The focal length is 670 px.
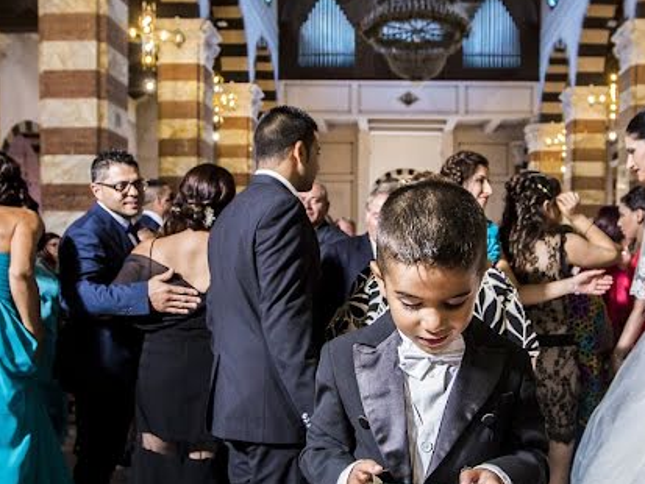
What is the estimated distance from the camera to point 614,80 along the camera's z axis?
11.3m

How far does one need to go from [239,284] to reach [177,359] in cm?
57

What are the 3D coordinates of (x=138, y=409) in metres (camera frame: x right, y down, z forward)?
(-0.66, 0.61, 2.60)

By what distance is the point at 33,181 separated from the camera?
16058 millimetres

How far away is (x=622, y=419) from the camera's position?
217 centimetres

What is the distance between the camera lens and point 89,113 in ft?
19.3

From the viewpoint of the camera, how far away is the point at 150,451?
258 centimetres

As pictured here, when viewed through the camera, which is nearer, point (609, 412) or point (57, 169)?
point (609, 412)

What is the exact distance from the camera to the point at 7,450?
2.50m

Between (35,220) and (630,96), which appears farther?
(630,96)

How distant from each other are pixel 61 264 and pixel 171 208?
0.64m

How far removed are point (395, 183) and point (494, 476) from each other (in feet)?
5.67

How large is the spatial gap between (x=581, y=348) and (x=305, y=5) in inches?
606

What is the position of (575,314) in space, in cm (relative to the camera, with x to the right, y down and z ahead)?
(113, 32, 291)

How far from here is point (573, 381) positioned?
2908mm

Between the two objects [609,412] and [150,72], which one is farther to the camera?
[150,72]

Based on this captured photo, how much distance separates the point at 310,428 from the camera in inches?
57.5

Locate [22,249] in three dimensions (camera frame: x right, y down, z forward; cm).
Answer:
(-103, 1, 246)

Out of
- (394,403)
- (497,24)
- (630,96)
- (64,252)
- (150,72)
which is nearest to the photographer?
(394,403)

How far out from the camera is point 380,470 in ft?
4.00

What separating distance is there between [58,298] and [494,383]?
2414 mm

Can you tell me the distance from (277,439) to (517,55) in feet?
52.7

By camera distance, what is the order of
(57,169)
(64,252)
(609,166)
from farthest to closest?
(609,166) → (57,169) → (64,252)
